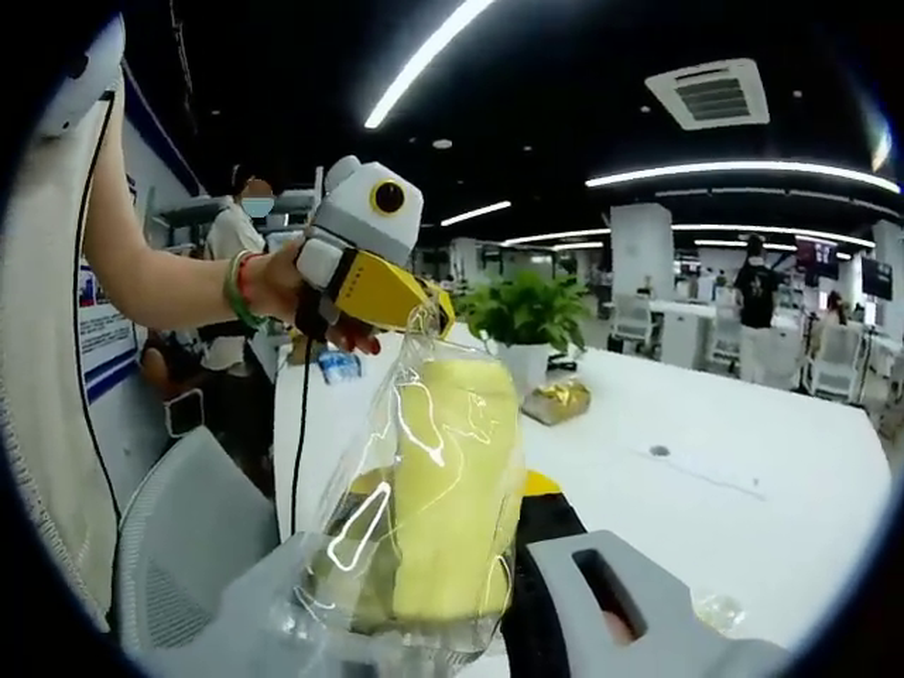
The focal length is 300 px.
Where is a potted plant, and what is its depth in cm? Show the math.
Pixel: (528, 314)
Edge pixels: (503, 280), (560, 351)
Size in the image = √((560 − 503)² + (351 − 280)²) = 91 px
Actual size ≈ 23.2 cm
Distance from the camera = focal length × actual size ÷ size in the image = 300 × 23.2 ÷ 91 = 76.5 cm
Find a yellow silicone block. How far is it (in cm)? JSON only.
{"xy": [459, 469], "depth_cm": 7.4}
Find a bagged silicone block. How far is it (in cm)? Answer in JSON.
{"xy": [410, 564], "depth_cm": 5.5}
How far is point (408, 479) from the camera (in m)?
0.070
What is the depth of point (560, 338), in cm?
71.8
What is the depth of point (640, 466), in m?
0.397
